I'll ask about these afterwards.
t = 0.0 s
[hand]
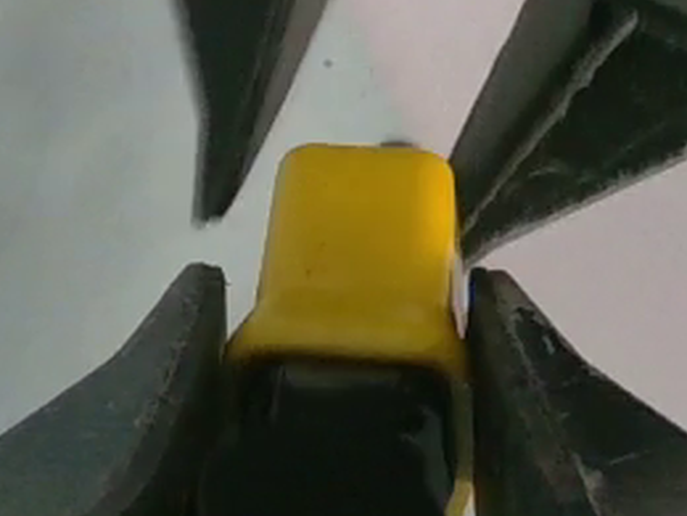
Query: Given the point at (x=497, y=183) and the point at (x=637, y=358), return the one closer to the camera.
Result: point at (x=497, y=183)
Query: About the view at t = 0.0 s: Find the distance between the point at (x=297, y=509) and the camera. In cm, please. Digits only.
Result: 9.7
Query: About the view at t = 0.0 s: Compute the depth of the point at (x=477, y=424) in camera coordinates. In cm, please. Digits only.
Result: 10.1
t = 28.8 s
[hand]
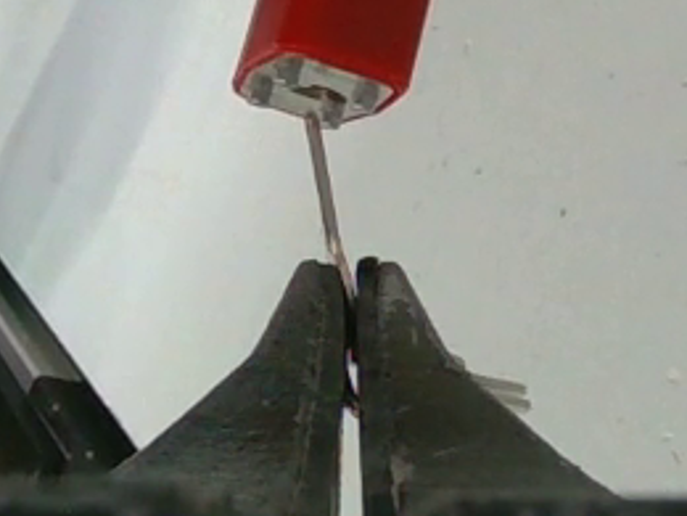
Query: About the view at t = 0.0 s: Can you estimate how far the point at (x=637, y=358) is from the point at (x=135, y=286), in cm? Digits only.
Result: 45.9
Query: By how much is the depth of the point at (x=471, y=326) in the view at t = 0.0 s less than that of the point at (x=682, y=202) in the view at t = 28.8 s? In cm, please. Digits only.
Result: 14.4
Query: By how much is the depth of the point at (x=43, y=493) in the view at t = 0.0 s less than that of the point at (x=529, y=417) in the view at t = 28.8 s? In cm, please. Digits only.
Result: 20.7
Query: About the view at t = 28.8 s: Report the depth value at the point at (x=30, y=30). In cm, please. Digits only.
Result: 51.9
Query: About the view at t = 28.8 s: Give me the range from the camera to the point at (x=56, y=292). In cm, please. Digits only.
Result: 45.4
